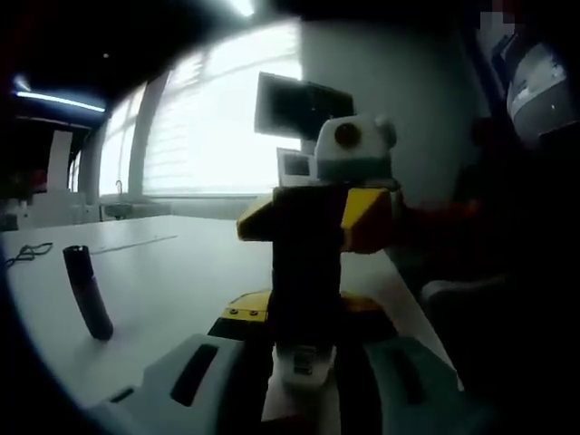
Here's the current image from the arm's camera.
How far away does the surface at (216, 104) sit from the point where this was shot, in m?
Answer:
1.45 meters
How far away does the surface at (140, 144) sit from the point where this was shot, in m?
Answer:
1.80 meters
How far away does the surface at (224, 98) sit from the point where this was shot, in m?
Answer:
1.43 meters
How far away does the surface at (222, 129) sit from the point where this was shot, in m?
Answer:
1.44 meters
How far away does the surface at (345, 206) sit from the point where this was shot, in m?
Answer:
0.08 meters
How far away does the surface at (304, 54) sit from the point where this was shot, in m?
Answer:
1.24 meters
